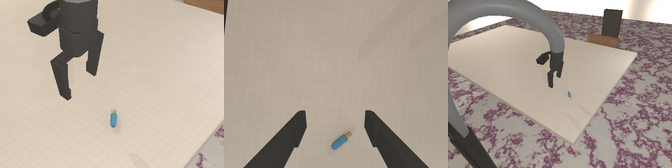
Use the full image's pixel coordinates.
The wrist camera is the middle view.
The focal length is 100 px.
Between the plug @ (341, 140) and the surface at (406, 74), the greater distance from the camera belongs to the surface at (406, 74).
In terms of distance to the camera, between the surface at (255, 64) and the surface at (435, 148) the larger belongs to the surface at (435, 148).
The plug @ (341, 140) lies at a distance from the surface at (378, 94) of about 13.1 cm.
